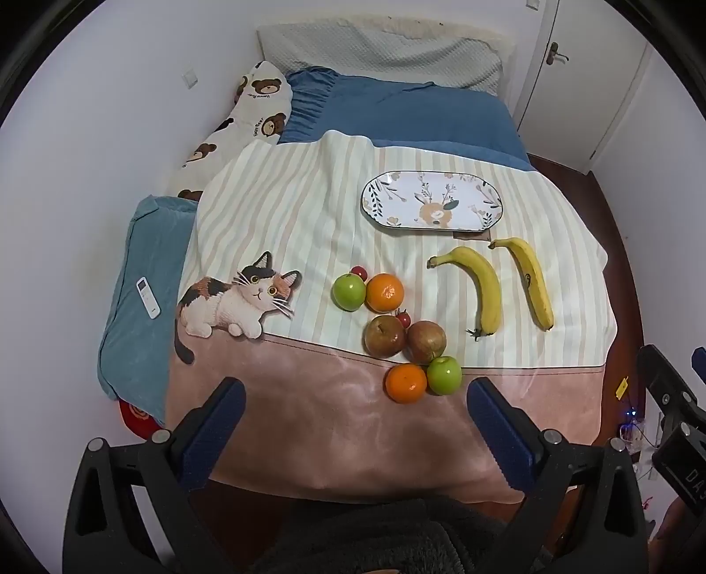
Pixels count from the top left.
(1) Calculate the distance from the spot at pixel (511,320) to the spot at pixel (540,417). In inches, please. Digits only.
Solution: 5.6
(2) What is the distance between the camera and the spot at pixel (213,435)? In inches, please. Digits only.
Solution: 3.5
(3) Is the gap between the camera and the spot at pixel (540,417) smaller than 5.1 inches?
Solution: no
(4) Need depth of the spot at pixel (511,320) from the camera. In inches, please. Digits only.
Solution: 12.4
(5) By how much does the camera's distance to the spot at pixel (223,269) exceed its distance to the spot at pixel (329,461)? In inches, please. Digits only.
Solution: 3.6
